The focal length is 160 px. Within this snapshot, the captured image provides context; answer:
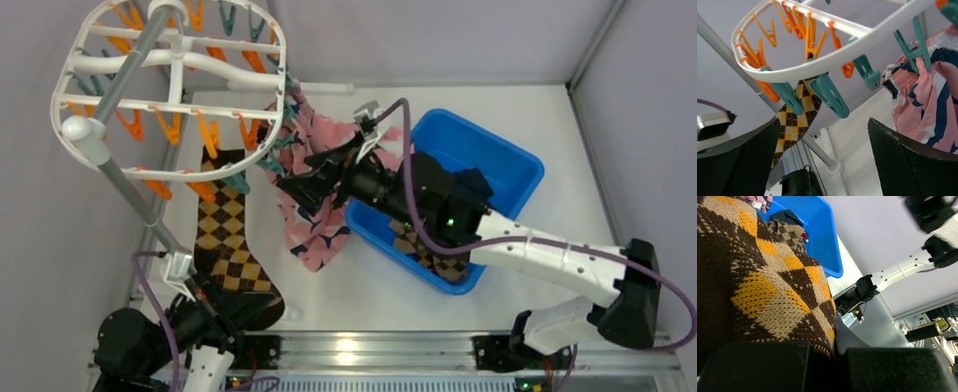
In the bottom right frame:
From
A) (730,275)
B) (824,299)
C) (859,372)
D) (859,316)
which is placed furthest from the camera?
(859,316)

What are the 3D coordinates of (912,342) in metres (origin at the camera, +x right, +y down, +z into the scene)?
(0.494, 0.287, 0.937)

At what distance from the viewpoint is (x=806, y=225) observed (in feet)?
2.355

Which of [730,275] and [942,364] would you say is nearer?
[942,364]

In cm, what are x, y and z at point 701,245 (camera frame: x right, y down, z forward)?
(-5.3, -2.0, 6.5)

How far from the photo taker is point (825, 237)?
0.624 metres

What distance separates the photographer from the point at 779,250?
0.310ft

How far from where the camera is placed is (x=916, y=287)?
79.5cm

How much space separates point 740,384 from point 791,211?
2.432 feet

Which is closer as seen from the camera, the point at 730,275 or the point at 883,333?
the point at 730,275

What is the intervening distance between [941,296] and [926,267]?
1.202ft

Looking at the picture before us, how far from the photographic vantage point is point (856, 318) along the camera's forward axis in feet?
2.205

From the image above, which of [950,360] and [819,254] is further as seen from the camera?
[950,360]

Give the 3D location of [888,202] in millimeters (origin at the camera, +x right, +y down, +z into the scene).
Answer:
(278, -432, 744)

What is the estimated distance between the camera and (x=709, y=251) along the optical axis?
65mm

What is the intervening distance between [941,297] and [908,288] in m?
0.147

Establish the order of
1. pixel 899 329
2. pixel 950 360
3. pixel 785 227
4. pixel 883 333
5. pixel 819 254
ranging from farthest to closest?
pixel 950 360 > pixel 899 329 > pixel 883 333 > pixel 819 254 > pixel 785 227

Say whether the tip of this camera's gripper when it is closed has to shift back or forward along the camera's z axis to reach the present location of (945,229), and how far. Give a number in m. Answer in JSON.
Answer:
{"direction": "forward", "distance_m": 0.191}

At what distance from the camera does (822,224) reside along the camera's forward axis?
0.668 meters

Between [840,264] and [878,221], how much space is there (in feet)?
1.409

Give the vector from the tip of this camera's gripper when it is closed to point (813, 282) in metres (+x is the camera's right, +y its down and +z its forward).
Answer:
(-0.011, -0.026, -0.053)

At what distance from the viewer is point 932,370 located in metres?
0.030

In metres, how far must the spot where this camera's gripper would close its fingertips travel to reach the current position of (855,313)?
0.550

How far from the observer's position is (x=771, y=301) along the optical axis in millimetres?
62

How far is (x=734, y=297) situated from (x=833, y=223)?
0.643m

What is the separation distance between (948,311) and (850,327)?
980 millimetres

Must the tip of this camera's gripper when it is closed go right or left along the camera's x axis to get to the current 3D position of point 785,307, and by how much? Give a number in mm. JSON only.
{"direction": "left", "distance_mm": 18}
